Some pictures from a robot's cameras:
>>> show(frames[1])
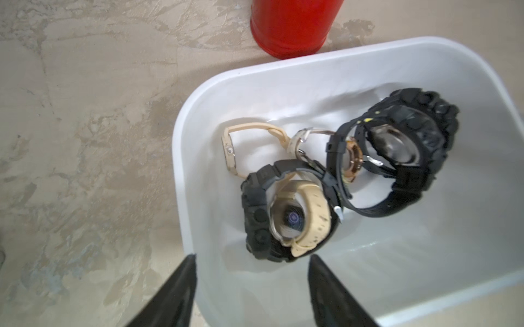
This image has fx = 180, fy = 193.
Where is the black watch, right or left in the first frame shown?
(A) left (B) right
B
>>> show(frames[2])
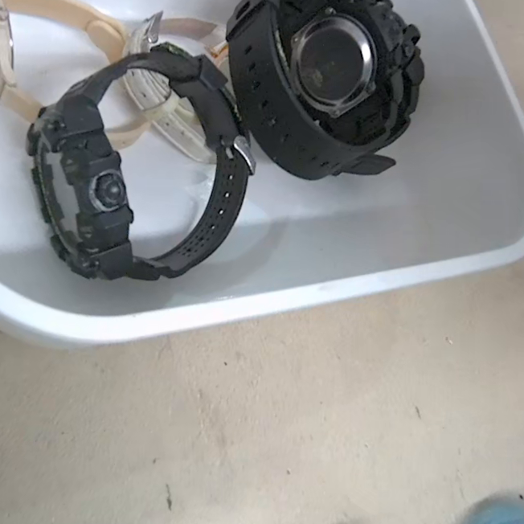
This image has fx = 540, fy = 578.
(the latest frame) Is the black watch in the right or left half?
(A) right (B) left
B
